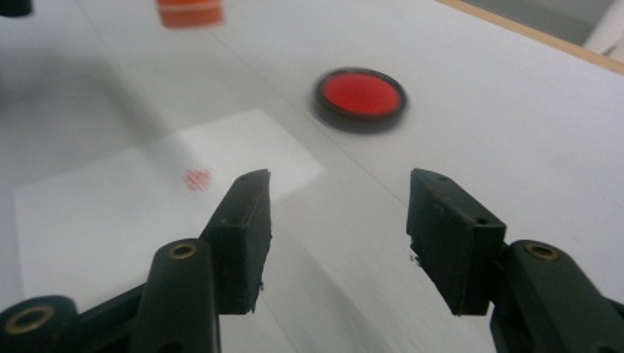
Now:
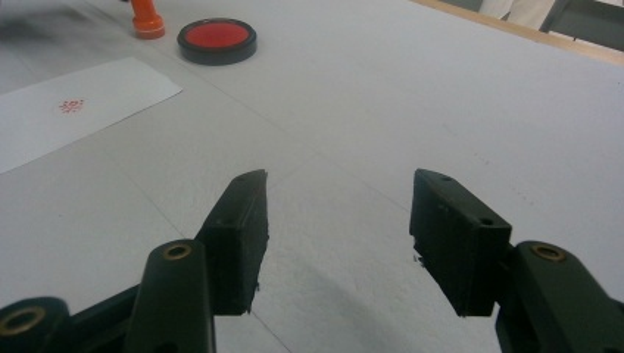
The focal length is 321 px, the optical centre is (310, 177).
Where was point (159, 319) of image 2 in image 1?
on the gripper
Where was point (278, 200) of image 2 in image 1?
out of view
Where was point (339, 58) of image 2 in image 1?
[511, 139]
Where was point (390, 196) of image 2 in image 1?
out of view
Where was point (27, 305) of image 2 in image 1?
on the gripper
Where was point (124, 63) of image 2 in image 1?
[251, 119]
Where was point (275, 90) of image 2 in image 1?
hidden
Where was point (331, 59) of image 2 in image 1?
[502, 141]
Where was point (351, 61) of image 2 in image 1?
[528, 146]
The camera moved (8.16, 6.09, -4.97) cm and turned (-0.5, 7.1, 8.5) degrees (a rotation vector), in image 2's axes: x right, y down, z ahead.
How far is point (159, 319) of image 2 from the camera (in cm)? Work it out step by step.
In image 1: it moves with the camera, so can't triangulate
Depth by eye: about 5.2 cm
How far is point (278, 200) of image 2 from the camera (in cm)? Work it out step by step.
In image 1: out of view, so can't triangulate
Depth by eye: about 17.4 cm
